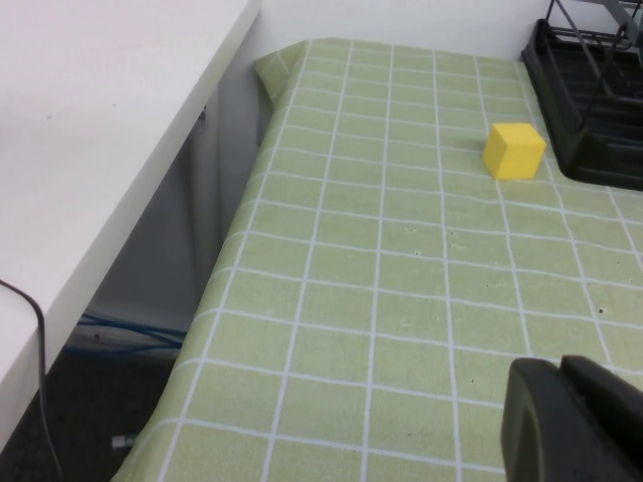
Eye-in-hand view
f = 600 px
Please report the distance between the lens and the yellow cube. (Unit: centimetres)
52.6 cm.
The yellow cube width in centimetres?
5.3 cm.
